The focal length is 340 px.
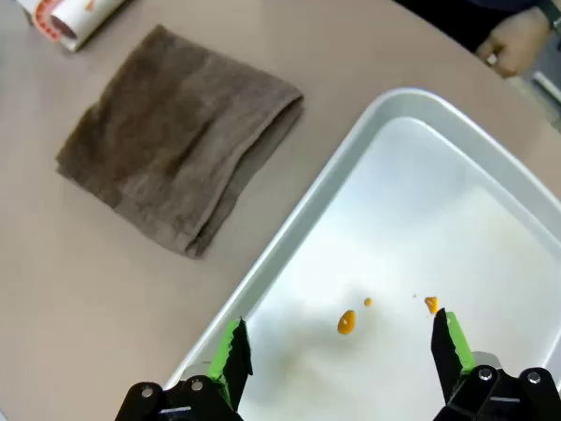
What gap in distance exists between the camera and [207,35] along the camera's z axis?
0.284m

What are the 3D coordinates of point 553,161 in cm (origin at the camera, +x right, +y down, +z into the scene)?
(27.7, -5.3, 26.4)

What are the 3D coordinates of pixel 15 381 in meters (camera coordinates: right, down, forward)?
(-0.248, 0.157, 0.218)

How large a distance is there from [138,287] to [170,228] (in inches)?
2.20

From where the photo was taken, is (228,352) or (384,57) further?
(384,57)

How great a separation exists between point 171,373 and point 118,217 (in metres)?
0.129

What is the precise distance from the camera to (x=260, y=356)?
0.228 meters

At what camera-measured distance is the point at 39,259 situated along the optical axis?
242 mm

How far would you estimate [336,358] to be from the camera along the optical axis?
0.228 meters

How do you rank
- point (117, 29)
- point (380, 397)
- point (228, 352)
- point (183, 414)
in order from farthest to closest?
point (117, 29) > point (380, 397) > point (228, 352) > point (183, 414)

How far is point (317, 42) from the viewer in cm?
28.2

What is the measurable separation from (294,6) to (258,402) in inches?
13.71

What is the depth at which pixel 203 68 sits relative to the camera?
26.5 cm

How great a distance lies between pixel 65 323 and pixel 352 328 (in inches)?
9.05

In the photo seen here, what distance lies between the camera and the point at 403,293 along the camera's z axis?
23.8cm

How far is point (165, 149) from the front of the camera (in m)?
0.249

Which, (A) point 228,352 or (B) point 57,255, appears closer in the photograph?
(A) point 228,352

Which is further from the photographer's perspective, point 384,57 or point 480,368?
point 384,57

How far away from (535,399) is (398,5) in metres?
0.357

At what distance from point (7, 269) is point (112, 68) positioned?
215 millimetres

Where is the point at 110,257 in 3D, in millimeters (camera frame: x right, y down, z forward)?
(-133, 36, 243)

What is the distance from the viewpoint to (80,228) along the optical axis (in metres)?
0.248

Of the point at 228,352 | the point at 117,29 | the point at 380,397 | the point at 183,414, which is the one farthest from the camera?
the point at 117,29
